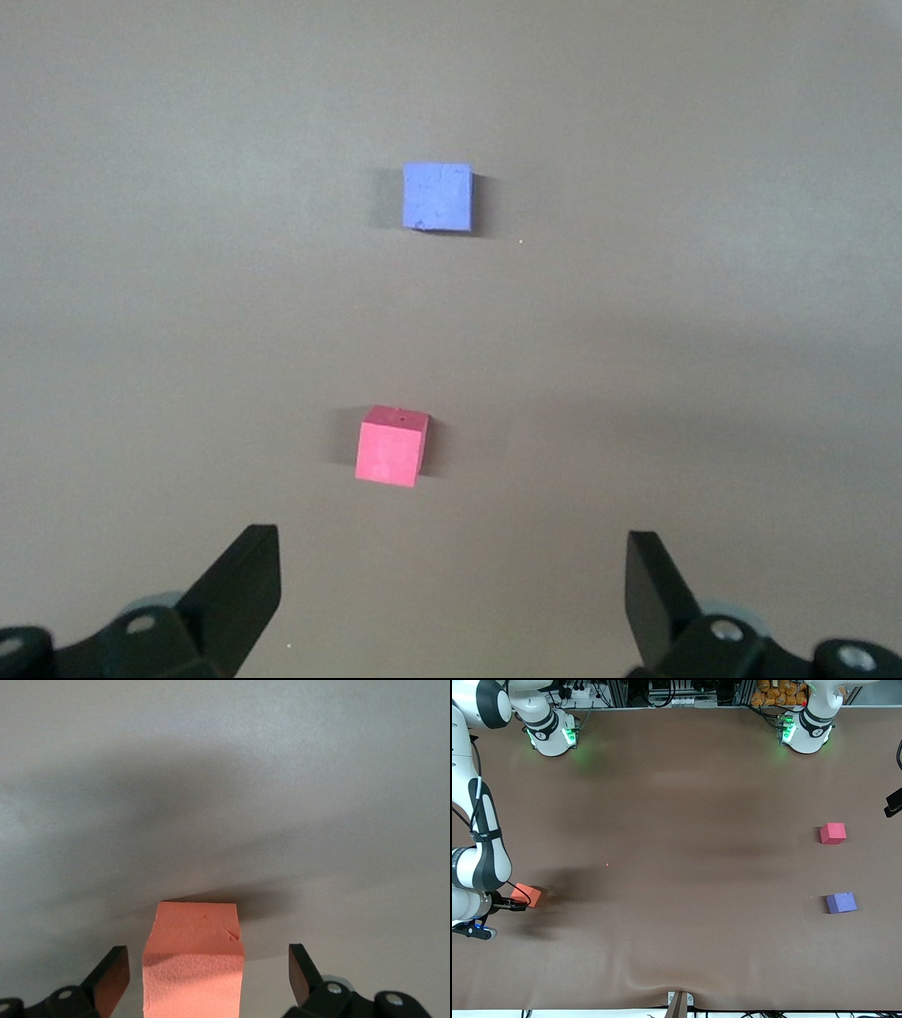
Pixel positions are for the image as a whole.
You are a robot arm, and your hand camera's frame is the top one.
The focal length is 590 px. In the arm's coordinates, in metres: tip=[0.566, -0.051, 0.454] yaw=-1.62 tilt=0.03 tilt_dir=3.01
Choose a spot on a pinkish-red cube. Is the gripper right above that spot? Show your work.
Pinkish-red cube: at (394, 447)
Where the gripper would land: (482, 347)
Gap right in the picture ≈ -0.088 m
Gap up in the picture ≈ -0.090 m
Picture right, in the arm's axes = (cos(yaw), sin(yaw)) = (cos(-1.62), sin(-1.62)) = (-0.049, -0.999)
Picture up, in the arm's axes = (-sin(yaw), cos(yaw)) = (0.999, -0.049)
Move = gap right × picture right + gap up × picture up = -0.088 × (-0.049, -0.999) + (-0.090) × (0.999, -0.049) = (-0.086, 0.092) m
Target = tip + move = (0.566, -0.051) + (-0.086, 0.092) = (0.480, 0.041) m
Distance to move = √((-0.086)² + 0.092²) = 0.126 m
Lined up (within 0.02 m)? 0.126 ≥ 0.02, so no
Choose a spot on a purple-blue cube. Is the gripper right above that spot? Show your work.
Purple-blue cube: at (436, 196)
Where the gripper would land: (482, 347)
Gap right in the picture ≈ -0.037 m
Gap up in the picture ≈ 0.148 m
Picture right, in the arm's axes = (cos(yaw), sin(yaw)) = (cos(-1.62), sin(-1.62)) = (-0.049, -0.999)
Picture up, in the arm's axes = (-sin(yaw), cos(yaw)) = (0.999, -0.049)
Move = gap right × picture right + gap up × picture up = -0.037 × (-0.049, -0.999) + 0.148 × (0.999, -0.049) = (0.150, 0.030) m
Target = tip + move = (0.566, -0.051) + (0.150, 0.030) = (0.716, -0.021) m
Distance to move = √(0.150² + 0.030²) = 0.153 m
Lined up (within 0.02 m)? 0.153 ≥ 0.02, so no
